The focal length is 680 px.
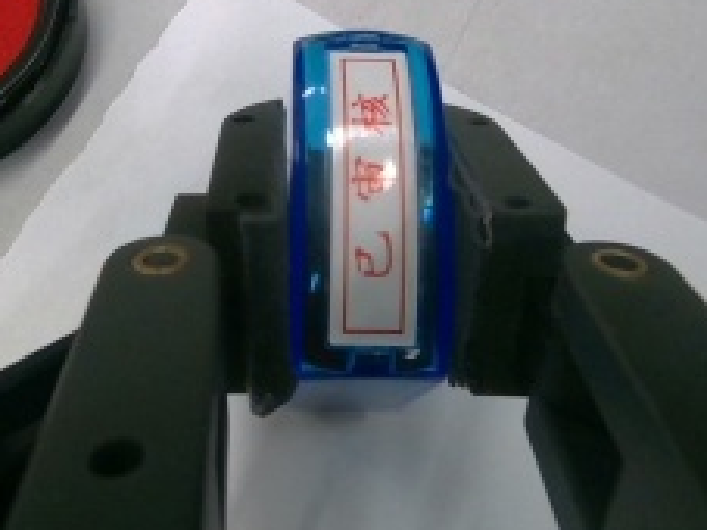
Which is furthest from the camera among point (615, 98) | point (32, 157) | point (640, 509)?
point (615, 98)

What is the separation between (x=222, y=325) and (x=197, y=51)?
3.69 inches

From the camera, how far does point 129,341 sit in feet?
0.203

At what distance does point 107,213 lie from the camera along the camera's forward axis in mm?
130

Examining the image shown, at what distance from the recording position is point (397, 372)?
0.085 metres

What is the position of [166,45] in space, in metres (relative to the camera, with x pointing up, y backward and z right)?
(0.047, -0.141, -0.040)

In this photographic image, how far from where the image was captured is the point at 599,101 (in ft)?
0.504

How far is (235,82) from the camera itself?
14.1 centimetres

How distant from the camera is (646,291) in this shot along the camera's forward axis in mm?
68

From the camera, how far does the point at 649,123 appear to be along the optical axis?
154 mm

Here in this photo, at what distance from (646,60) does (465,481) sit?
0.104m

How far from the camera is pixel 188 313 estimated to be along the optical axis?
0.067m

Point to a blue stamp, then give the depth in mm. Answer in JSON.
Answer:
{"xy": [369, 219], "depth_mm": 77}

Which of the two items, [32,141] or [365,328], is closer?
[365,328]

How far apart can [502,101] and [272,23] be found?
0.054m

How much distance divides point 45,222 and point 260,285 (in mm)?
71

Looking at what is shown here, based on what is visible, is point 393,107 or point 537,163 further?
point 537,163

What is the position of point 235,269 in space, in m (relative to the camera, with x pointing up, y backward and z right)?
(0.000, -0.077, -0.014)
